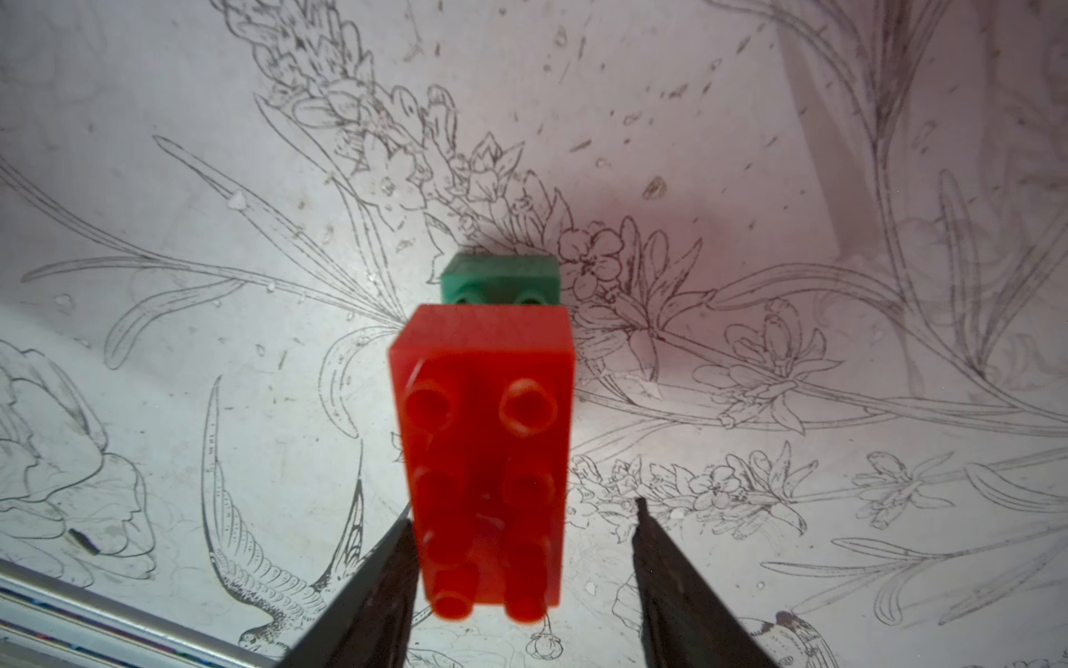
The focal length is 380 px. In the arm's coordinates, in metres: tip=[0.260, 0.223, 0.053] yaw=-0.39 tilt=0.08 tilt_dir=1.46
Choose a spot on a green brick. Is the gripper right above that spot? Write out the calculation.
Green brick: at (480, 279)
Where the gripper would land: (527, 540)
Error right in the picture ≈ -0.014 m
Error up in the picture ≈ 0.056 m
Picture right, in the arm's axes = (cos(yaw), sin(yaw)) = (cos(-0.39), sin(-0.39)) = (0.925, -0.380)
Picture up, in the arm's axes = (-sin(yaw), cos(yaw)) = (0.380, 0.925)
Move = error right × picture right + error up × picture up = -0.014 × (0.925, -0.380) + 0.056 × (0.380, 0.925) = (0.008, 0.057) m
Goal = tip + move = (0.260, 0.223) + (0.008, 0.057) = (0.268, 0.280) m
Length of the move = √(0.008² + 0.057²) = 0.058 m
Lined up (within 0.02 m)? 0.058 ≥ 0.02, so no
